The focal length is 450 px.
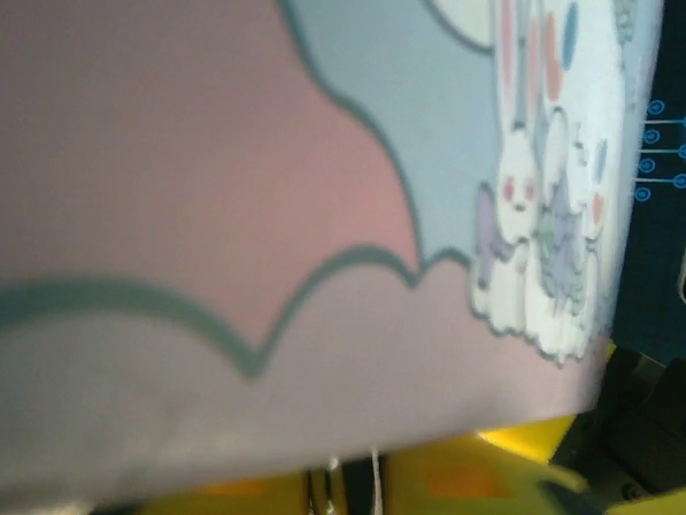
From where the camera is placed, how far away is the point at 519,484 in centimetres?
6.0

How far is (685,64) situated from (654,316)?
1.042 ft

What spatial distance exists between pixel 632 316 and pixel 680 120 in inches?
10.08

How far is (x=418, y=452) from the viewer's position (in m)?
0.069

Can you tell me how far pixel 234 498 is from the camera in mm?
58

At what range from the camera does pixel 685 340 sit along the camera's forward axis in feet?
1.840

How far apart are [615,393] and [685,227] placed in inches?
20.41

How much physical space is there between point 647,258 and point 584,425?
0.517 metres

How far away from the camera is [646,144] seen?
57.9cm

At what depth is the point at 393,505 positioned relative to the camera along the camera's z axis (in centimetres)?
6.2

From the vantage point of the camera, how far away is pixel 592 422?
6.64 inches

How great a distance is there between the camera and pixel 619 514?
88mm

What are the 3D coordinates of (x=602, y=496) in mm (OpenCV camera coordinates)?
(97, 89, 164)

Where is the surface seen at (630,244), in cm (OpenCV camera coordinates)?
(38.2, -1.8, 59.3)

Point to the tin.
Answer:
(318,216)

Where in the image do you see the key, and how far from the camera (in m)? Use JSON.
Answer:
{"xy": [338, 501], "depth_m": 0.072}
